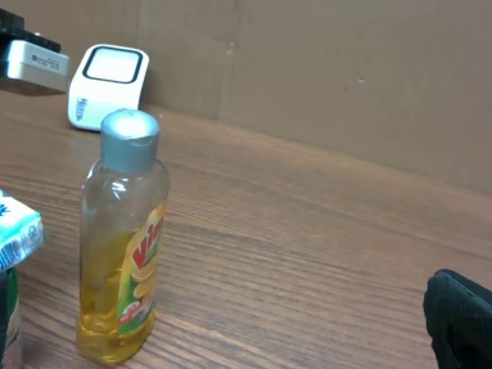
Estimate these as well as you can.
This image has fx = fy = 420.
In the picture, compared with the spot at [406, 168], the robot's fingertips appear lower.
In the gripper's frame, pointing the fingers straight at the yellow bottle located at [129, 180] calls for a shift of 5.2cm left and 4.3cm down.
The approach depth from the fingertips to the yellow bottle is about 12.1cm.
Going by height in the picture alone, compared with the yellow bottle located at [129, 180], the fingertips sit lower.
